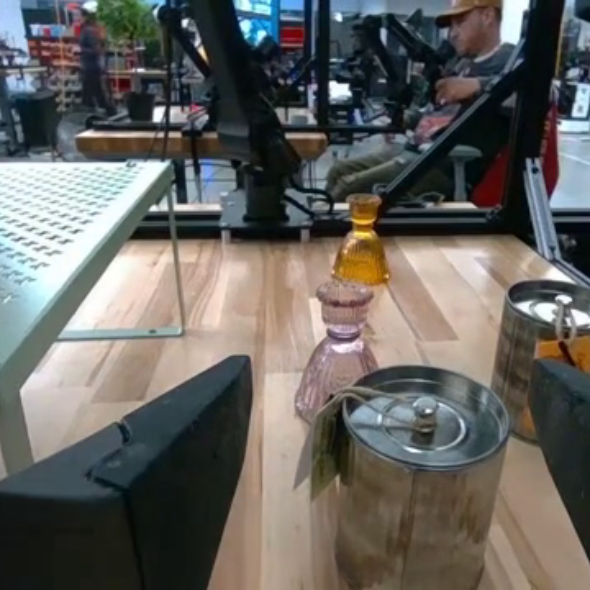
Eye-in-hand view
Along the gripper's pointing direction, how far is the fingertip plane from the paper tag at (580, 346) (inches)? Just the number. 8.7
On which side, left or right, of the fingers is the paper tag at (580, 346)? right
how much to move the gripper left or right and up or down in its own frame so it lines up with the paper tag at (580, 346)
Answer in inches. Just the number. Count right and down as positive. [5.6, 3.7]
